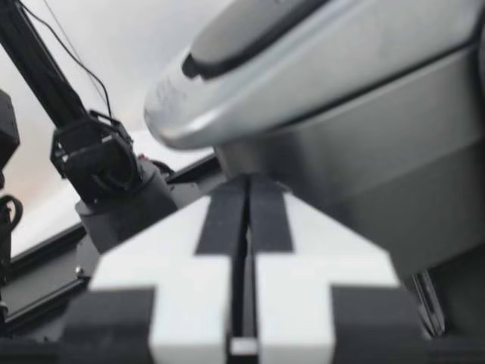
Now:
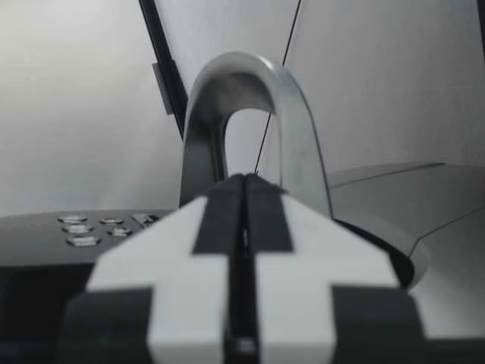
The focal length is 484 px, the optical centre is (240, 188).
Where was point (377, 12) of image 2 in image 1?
out of view
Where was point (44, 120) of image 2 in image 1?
out of view
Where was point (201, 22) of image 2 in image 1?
out of view
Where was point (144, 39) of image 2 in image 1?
out of view
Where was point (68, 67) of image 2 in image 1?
out of view
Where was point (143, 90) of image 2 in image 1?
out of view
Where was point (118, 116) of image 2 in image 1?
out of view
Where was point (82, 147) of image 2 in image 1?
out of view
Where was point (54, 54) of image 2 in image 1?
out of view
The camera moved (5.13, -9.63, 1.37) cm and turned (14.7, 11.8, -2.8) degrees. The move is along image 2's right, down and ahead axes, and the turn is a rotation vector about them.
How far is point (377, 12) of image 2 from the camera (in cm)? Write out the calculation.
Same point in image 1: out of view, so can't triangulate
Depth by eye ≈ 35.0 cm
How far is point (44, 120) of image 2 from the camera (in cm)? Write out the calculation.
Same point in image 1: out of view, so can't triangulate
Depth by eye ≈ 77.8 cm
